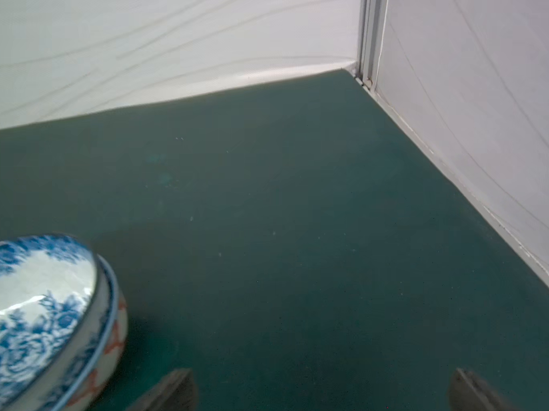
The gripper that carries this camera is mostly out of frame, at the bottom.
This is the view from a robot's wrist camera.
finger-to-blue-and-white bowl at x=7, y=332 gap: 216 mm.
